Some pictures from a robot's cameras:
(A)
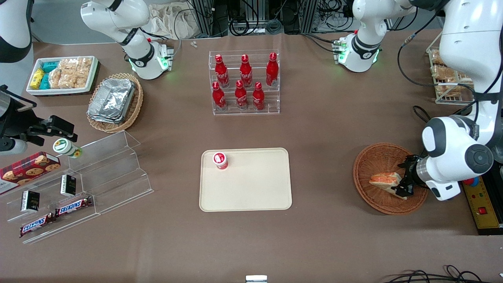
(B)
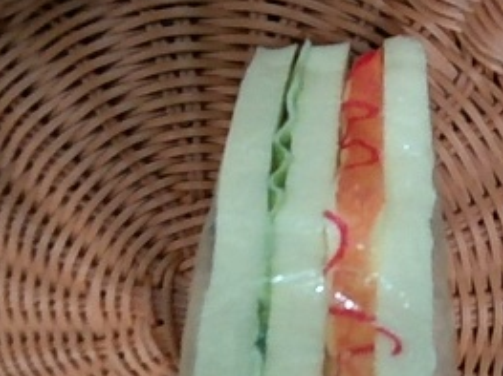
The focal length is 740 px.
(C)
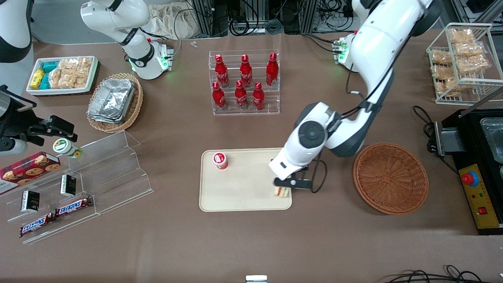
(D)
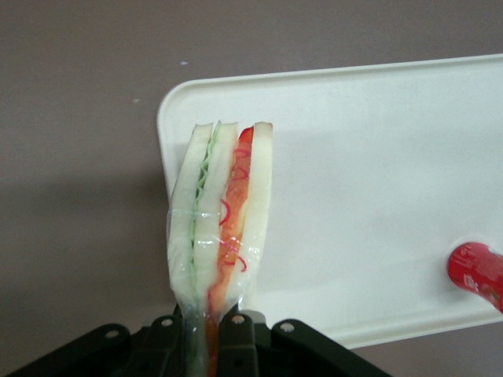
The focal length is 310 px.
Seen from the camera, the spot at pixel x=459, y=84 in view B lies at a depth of 21cm.
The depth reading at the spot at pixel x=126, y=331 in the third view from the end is 25cm.
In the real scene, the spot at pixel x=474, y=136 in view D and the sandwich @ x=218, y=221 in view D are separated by 29cm, point to point.
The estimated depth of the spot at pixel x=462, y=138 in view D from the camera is 30cm.
